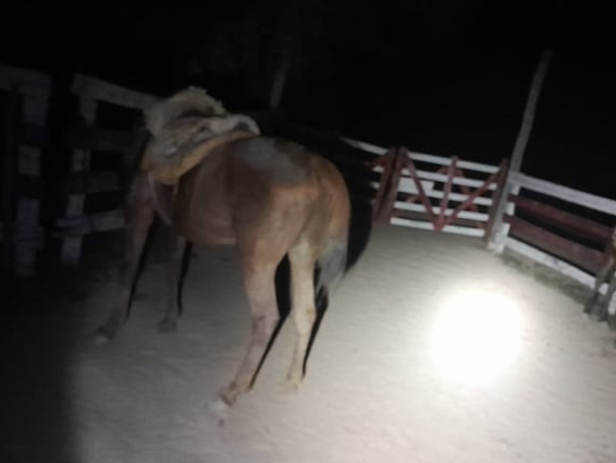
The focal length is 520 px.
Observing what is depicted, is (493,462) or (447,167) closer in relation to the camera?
(493,462)

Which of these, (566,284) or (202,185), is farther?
(566,284)

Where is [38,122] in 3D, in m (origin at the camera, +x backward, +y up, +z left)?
(-4.61, 0.92, 2.26)

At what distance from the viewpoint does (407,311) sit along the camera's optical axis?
5.89 meters

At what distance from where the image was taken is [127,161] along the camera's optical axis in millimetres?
4677

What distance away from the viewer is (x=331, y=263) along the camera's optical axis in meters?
3.94

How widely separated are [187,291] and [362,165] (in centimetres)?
545

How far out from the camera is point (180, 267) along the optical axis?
4.81m

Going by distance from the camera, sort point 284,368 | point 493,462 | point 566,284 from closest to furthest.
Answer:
point 493,462
point 284,368
point 566,284

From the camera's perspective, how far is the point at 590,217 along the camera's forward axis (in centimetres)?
1627

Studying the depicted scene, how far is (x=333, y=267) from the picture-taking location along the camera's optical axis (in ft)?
13.0

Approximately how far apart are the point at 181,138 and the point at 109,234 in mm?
2748

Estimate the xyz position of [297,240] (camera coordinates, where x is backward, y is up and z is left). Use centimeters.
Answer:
(-371, -6, 7)

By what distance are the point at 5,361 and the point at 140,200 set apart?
152cm

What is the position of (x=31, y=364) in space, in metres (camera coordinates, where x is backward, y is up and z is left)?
(-3.71, -0.92, 1.90)

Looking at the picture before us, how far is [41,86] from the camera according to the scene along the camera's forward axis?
14.9ft

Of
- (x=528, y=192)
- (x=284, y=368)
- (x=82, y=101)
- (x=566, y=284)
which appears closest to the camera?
(x=284, y=368)

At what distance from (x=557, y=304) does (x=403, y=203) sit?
371cm

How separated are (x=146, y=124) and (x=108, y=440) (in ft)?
8.35

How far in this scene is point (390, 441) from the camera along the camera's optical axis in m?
3.57

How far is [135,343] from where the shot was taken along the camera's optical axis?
4247mm

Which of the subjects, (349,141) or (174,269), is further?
(349,141)

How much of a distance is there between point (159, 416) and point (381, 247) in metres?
5.33
